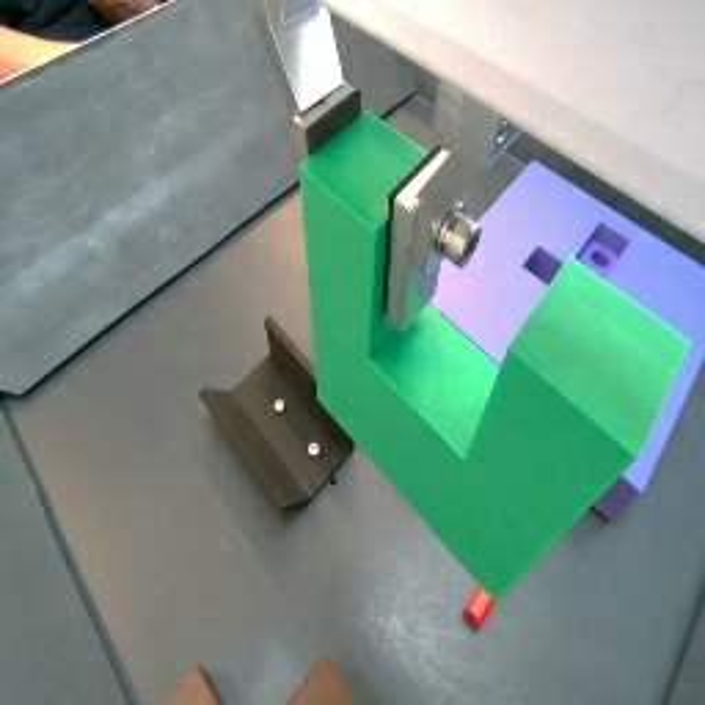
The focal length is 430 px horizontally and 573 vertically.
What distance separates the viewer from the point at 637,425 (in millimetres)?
89

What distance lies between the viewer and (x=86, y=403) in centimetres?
43.7

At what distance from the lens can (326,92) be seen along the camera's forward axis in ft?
0.42

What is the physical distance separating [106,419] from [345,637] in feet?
0.93

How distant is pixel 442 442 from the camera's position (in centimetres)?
14.2

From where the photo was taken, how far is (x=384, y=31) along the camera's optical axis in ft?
0.27

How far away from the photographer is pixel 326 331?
0.541ft

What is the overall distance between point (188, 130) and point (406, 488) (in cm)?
46.8

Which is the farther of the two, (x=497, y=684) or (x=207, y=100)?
(x=207, y=100)

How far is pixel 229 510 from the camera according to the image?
38.5cm

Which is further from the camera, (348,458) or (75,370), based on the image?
(75,370)

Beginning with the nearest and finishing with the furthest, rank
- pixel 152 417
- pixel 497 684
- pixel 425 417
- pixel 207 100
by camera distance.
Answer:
pixel 425 417 → pixel 497 684 → pixel 152 417 → pixel 207 100

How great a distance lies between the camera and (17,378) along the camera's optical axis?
1.426 feet

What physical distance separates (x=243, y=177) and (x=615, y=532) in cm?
49.7

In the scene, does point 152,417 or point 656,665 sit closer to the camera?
point 656,665

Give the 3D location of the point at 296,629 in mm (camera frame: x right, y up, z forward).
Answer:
(-39, -166, 342)

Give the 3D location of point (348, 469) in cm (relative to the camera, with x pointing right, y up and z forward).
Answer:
(0.4, -8.2, 40.3)

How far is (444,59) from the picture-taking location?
0.245 ft

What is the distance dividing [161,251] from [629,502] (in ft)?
1.66

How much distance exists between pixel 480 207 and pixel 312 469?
13.56 inches

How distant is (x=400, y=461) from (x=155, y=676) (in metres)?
0.28

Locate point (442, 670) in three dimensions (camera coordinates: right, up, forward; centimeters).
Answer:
(7.5, -18.4, 32.7)

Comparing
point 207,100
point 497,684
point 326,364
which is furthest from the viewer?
point 207,100
